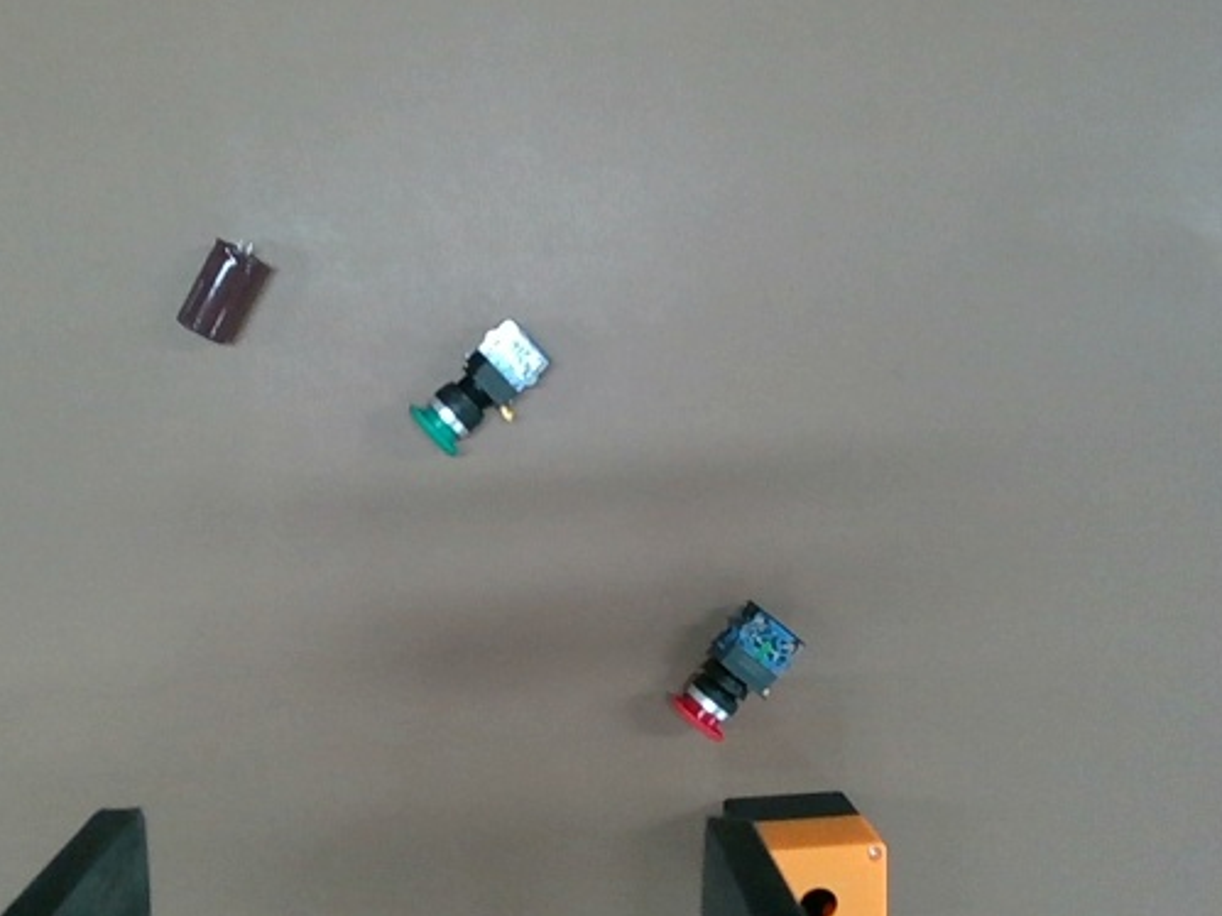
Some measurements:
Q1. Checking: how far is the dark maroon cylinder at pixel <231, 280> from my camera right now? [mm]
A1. Looks like 511 mm.

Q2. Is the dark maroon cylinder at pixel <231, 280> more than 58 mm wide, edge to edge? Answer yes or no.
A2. no

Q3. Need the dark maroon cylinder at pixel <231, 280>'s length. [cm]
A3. Around 5 cm long.

